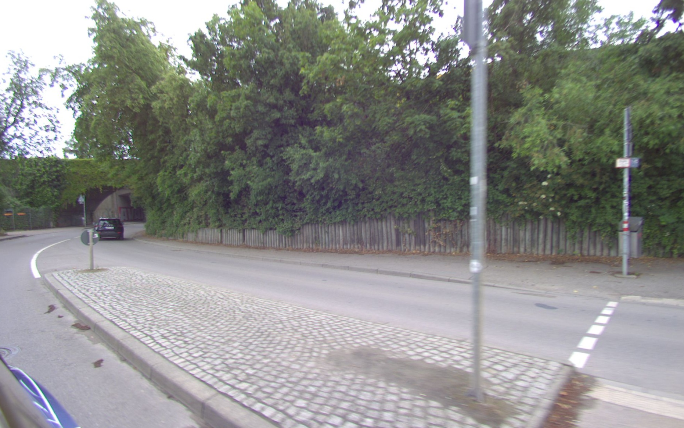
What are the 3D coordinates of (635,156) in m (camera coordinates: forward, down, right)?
(8.08, -1.21, 6.35)

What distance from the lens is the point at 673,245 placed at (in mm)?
9485

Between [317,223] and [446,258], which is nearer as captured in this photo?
[446,258]

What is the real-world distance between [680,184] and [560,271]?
3.75 metres

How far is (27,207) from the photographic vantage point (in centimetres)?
3811

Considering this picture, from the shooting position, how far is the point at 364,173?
1276 cm

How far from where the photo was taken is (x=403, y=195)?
40.0 feet

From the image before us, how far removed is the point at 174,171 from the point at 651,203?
72.7ft

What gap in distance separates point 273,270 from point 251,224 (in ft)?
22.6

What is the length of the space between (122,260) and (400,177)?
1010 centimetres

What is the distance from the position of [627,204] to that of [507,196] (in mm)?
3043

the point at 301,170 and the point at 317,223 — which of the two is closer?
the point at 301,170

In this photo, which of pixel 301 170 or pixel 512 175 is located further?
pixel 301 170

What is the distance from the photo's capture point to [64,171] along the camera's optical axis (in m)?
42.6

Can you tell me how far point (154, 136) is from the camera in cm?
2246

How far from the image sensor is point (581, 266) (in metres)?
9.09

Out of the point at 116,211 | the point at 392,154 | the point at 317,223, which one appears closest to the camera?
the point at 317,223

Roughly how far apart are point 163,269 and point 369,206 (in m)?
6.77

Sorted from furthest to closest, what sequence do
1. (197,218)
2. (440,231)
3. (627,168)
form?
(197,218)
(440,231)
(627,168)

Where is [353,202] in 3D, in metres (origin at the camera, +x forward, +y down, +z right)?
(13.26, -0.41, 0.41)

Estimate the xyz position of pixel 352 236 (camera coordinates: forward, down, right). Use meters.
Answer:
(13.53, 0.79, 0.37)

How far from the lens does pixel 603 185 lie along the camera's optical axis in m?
9.88

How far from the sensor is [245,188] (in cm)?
1682
